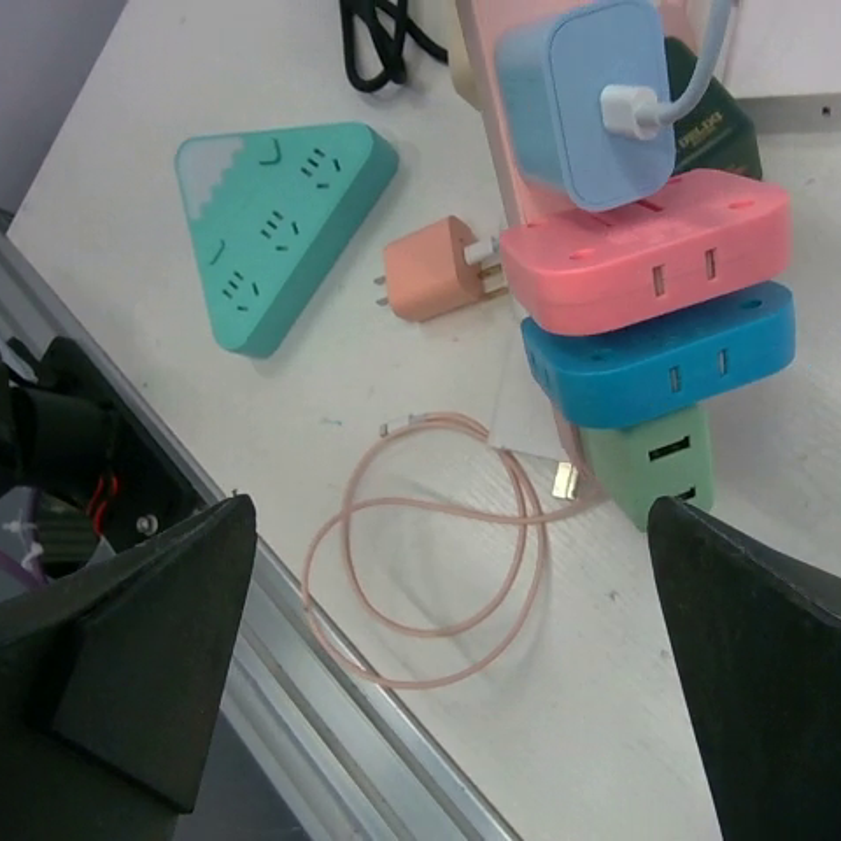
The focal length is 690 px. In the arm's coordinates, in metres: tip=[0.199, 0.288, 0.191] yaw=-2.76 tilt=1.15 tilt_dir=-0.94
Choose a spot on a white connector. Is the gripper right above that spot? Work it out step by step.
White connector: pixel (633, 109)
Spot straight below the gripper: (649, 546)
Offset right in the picture ≈ 0.045 m (measured in the arm's xy plane; from this camera angle, the point appears left of the landing spot)
Offset up in the picture ≈ 0.081 m
Picture right, in the arm's axes = (cos(yaw), sin(yaw)) = (cos(-2.76), sin(-2.76)) = (-0.928, -0.372)
Picture up, in the arm's axes = (-sin(yaw), cos(yaw)) = (0.372, -0.928)
Move = offset right · picture right + offset up · picture up = 0.045 · (-0.928, -0.372) + 0.081 · (0.372, -0.928) = (-0.012, -0.092) m
New position = tip + move = (0.199, 0.288) + (-0.012, -0.092) = (0.187, 0.196) m
Distance to move = √((-0.012)² + (-0.092)²) = 0.093 m
Lined up (within 0.02 m)? 0.093 ≥ 0.02, so no
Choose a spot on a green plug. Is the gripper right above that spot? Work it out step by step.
Green plug: pixel (654, 459)
Spot straight below the gripper: (649, 546)
Offset right in the picture ≈ 0.033 m
Offset up in the picture ≈ 0.017 m
Picture right, in the arm's axes = (cos(yaw), sin(yaw)) = (cos(-2.76), sin(-2.76)) = (-0.928, -0.372)
Picture up, in the arm's axes = (-sin(yaw), cos(yaw)) = (0.372, -0.928)
Move = offset right · picture right + offset up · picture up = 0.033 · (-0.928, -0.372) + 0.017 · (0.372, -0.928) = (-0.024, -0.028) m
New position = tip + move = (0.199, 0.288) + (-0.024, -0.028) = (0.175, 0.260) m
Distance to move = √((-0.024)² + (-0.028)²) = 0.037 m
Lined up (within 0.02 m)? 0.037 ≥ 0.02, so no
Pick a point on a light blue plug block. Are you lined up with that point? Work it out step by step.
Light blue plug block: pixel (584, 97)
Spot straight below the gripper: (649, 546)
Offset right in the picture ≈ 0.035 m (measured in the arm's xy plane; from this camera angle, the point appears left of the landing spot)
Offset up in the picture ≈ 0.087 m
Picture right, in the arm's axes = (cos(yaw), sin(yaw)) = (cos(-2.76), sin(-2.76)) = (-0.928, -0.372)
Picture up, in the arm's axes = (-sin(yaw), cos(yaw)) = (0.372, -0.928)
Move = offset right · picture right + offset up · picture up = 0.035 · (-0.928, -0.372) + 0.087 · (0.372, -0.928) = (0.000, -0.094) m
New position = tip + move = (0.199, 0.288) + (0.000, -0.094) = (0.199, 0.194) m
Distance to move = √(0.000² + (-0.094)²) = 0.094 m
Lined up (within 0.02 m)? 0.094 ≥ 0.02, so no
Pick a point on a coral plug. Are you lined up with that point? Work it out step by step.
Coral plug: pixel (645, 254)
Spot straight below the gripper: (649, 546)
Offset right in the picture ≈ 0.044 m
Offset up in the picture ≈ 0.055 m
Picture right, in the arm's axes = (cos(yaw), sin(yaw)) = (cos(-2.76), sin(-2.76)) = (-0.928, -0.372)
Picture up, in the arm's axes = (-sin(yaw), cos(yaw)) = (0.372, -0.928)
Move = offset right · picture right + offset up · picture up = 0.044 · (-0.928, -0.372) + 0.055 · (0.372, -0.928) = (-0.020, -0.067) m
New position = tip + move = (0.199, 0.288) + (-0.020, -0.067) = (0.179, 0.221) m
Distance to move = √((-0.020)² + (-0.067)²) = 0.070 m
Lined up (within 0.02 m)? 0.070 ≥ 0.02, so no
